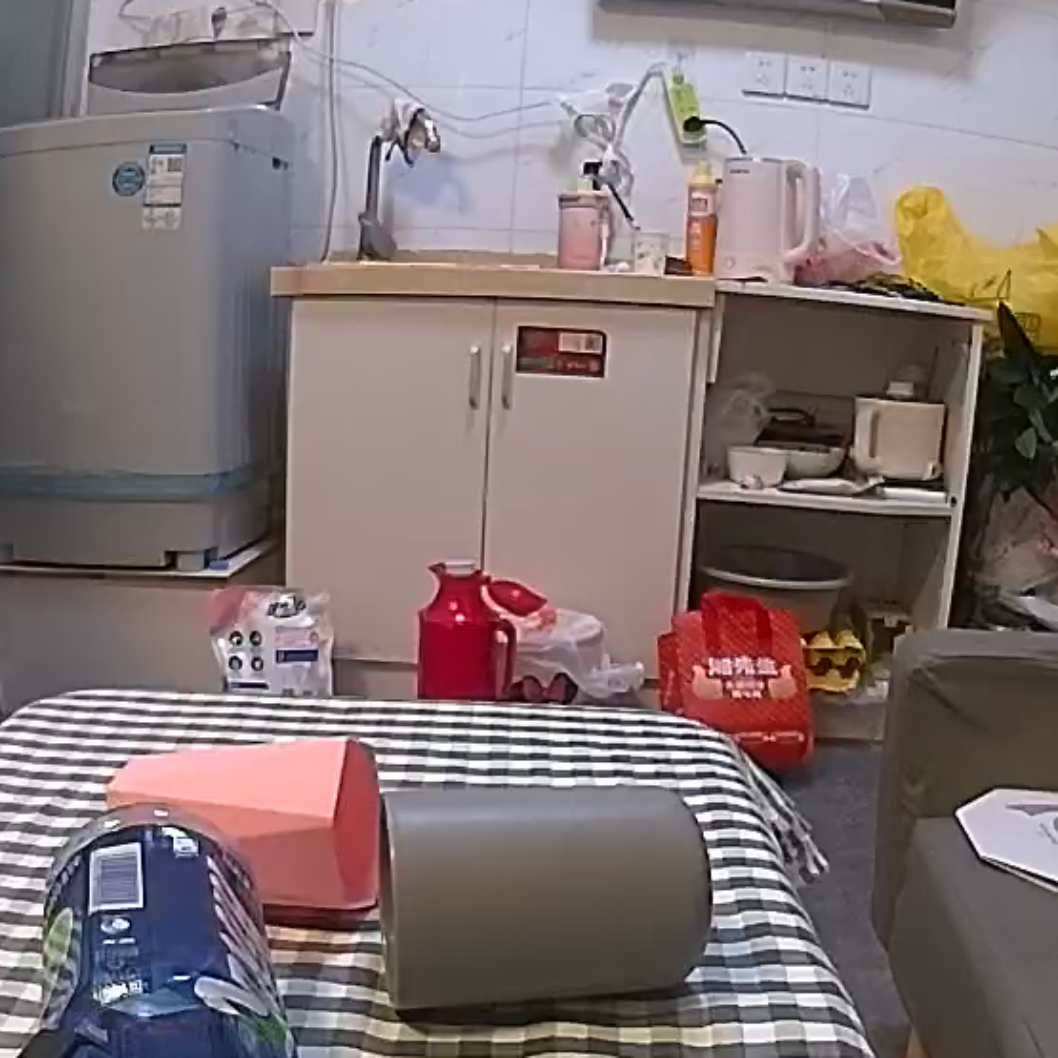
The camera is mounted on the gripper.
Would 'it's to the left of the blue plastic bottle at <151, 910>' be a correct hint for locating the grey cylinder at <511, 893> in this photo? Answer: no
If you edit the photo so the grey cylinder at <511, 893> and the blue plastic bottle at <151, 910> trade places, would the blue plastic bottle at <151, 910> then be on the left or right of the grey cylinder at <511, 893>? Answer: right
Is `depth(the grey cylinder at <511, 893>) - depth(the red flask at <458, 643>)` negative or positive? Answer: negative
